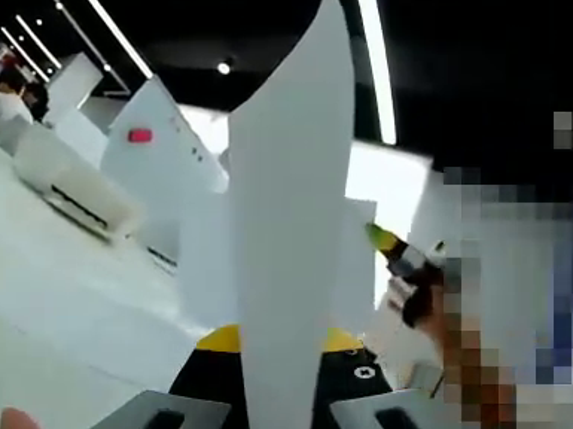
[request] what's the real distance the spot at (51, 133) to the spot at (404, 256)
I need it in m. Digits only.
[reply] 0.791
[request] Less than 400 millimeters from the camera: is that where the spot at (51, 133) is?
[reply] no
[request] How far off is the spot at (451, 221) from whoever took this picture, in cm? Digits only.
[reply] 252.1
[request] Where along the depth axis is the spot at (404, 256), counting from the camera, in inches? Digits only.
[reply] 17.2
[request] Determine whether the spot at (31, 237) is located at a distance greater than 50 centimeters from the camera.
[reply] no
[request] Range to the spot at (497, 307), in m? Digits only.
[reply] 2.015
